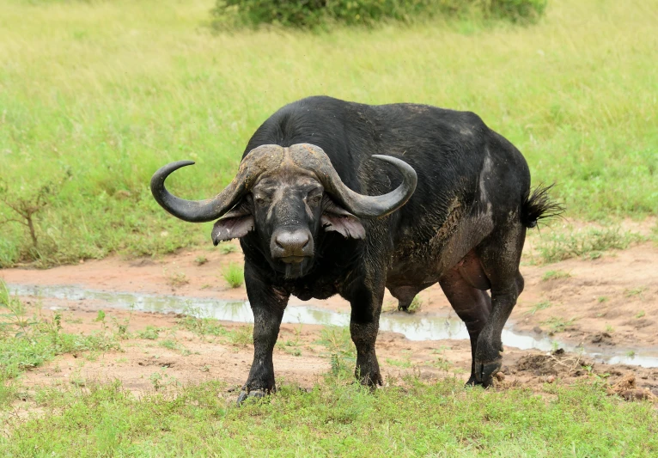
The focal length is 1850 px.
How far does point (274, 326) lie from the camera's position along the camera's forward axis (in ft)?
36.0

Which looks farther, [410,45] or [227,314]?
[410,45]

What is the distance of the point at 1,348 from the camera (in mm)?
11922

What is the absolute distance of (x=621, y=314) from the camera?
50.7 ft

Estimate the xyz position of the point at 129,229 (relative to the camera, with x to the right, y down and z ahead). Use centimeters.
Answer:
(-215, 1, 1992)

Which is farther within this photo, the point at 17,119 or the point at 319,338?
the point at 17,119

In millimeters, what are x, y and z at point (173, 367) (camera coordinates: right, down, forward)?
(-1032, 915, 12258)

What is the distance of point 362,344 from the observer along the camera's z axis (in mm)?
11281

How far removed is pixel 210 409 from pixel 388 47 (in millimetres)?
21214

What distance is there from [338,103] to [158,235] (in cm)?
805

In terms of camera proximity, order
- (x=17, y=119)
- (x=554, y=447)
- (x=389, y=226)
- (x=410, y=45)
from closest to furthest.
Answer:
(x=554, y=447)
(x=389, y=226)
(x=17, y=119)
(x=410, y=45)

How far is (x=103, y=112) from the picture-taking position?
25312 mm

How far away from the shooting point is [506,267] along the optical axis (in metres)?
13.4

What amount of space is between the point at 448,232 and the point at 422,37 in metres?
20.0

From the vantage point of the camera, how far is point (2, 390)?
33.4 feet

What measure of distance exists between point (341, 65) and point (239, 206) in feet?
61.1

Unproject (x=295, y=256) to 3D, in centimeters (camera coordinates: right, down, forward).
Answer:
(-18, 14, 963)

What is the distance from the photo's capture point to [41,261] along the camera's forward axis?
61.8 feet

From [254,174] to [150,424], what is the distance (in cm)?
157

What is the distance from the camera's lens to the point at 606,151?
21.6m

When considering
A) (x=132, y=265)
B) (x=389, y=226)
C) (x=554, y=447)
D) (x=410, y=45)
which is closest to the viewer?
(x=554, y=447)

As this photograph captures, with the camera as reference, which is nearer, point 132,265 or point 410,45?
point 132,265

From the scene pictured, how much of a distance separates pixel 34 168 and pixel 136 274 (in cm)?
405
